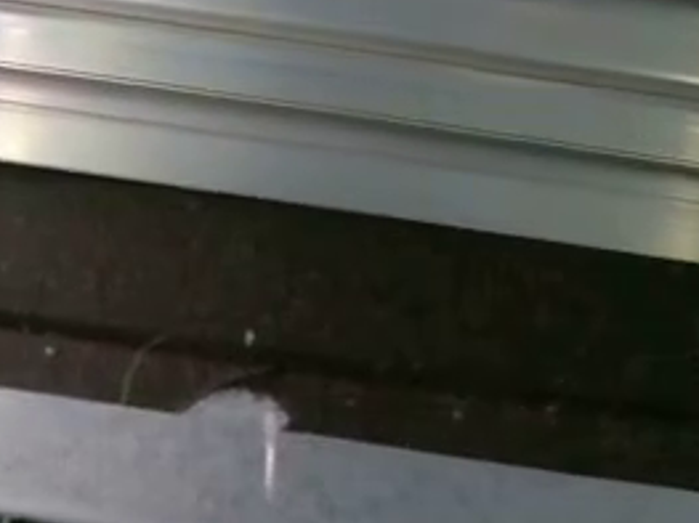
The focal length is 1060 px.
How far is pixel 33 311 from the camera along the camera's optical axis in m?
0.054

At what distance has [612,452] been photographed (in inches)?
2.21

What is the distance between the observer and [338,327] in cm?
5.6

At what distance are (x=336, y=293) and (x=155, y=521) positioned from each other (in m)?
0.015

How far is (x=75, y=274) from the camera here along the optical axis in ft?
0.180

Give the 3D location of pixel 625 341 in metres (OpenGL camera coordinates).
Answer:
(0.014, -0.004, -0.057)

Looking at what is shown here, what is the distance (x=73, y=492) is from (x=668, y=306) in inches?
1.28

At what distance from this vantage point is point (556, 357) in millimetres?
56

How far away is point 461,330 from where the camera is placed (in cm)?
5.6

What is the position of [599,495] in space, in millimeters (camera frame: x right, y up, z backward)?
(13, -12, -56)

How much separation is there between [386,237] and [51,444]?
2.1cm

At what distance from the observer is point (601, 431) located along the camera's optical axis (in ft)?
0.184

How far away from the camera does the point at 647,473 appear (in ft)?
0.184

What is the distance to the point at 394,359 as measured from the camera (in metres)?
0.056

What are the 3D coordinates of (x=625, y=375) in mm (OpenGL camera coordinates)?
(14, -6, -56)

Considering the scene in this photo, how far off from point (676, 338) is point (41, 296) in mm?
33
